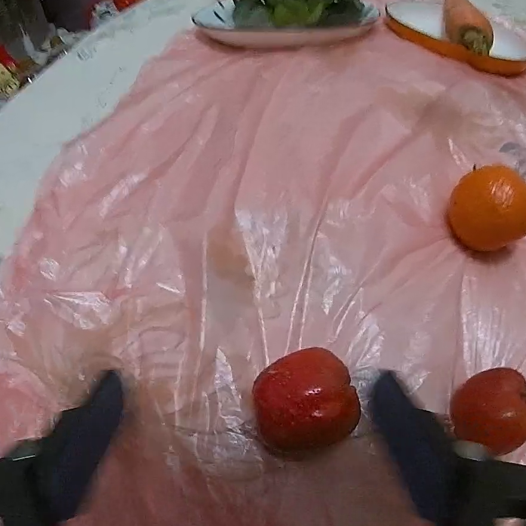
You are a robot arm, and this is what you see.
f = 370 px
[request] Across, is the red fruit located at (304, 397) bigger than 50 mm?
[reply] No.
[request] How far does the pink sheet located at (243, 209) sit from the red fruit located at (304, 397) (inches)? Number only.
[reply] 3.7
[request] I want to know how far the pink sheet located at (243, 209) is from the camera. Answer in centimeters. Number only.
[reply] 16.5
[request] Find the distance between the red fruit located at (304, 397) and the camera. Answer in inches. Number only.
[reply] 4.0
